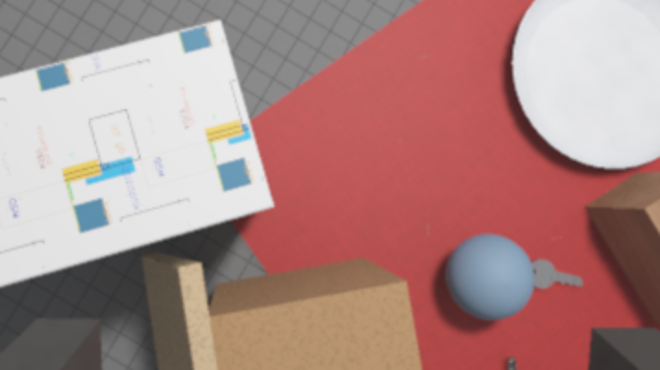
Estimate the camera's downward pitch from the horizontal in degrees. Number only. 82
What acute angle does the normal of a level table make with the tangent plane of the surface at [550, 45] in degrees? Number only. 90
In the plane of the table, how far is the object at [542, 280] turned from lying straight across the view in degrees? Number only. 5
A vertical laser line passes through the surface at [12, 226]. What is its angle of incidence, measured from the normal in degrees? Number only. 0
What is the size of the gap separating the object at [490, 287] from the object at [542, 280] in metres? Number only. 0.017
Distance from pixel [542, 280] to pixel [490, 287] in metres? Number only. 0.078
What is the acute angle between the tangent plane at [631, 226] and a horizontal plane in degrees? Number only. 90
